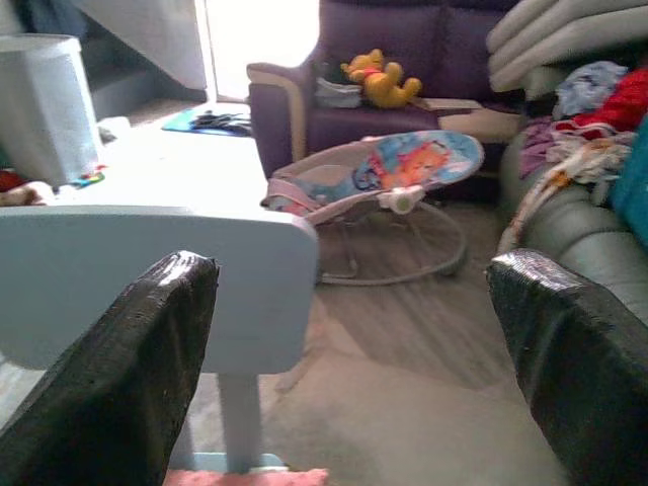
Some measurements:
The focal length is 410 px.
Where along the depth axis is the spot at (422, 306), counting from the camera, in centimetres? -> Its depth is about 120.0 cm.
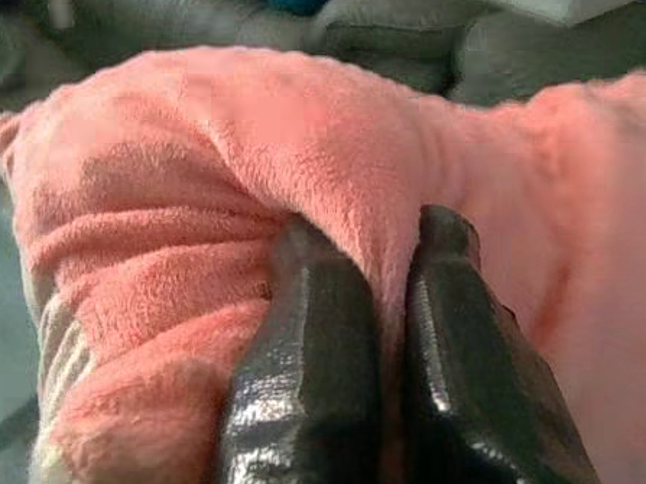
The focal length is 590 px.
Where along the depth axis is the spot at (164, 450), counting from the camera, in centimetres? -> Its depth is about 6.2 cm.
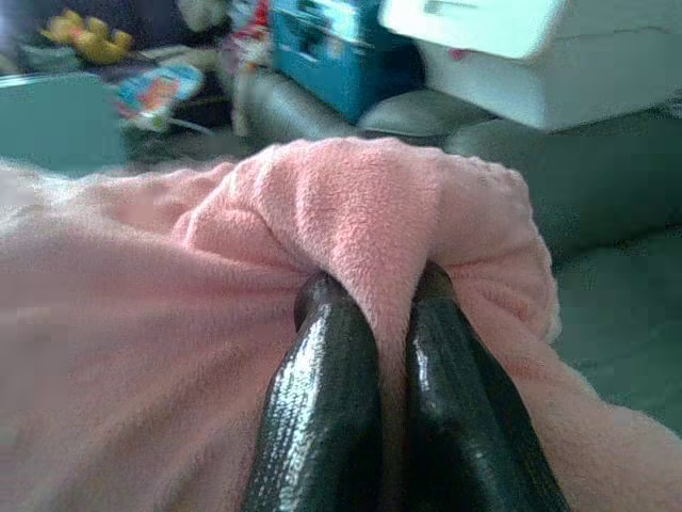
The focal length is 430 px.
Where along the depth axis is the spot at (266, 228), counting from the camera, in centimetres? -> Its depth is about 10.1 cm.
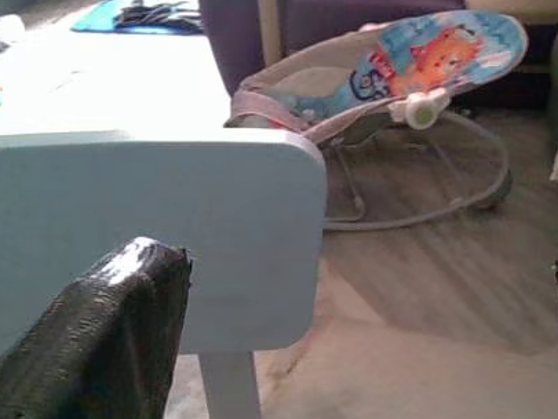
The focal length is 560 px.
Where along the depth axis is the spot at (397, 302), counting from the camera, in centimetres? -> Its depth is about 109.7 cm.
